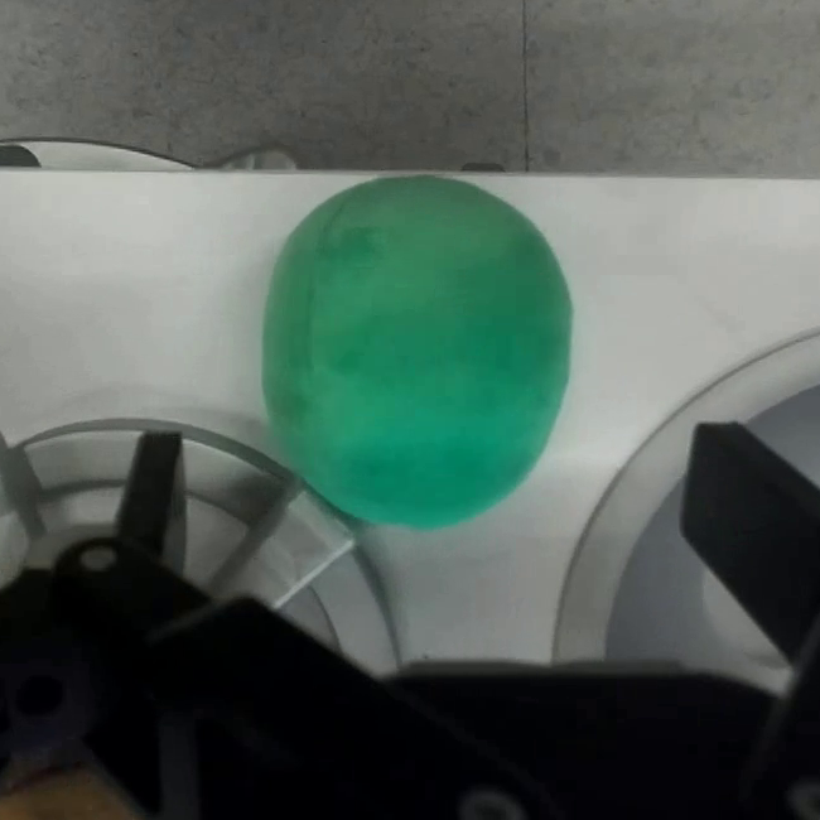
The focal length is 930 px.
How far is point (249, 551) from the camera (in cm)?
21.3
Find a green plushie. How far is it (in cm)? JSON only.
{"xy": [416, 319], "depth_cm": 19.9}
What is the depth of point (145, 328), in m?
0.240
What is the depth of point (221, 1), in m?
0.678
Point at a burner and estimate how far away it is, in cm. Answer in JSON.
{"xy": [29, 493], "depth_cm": 22.3}
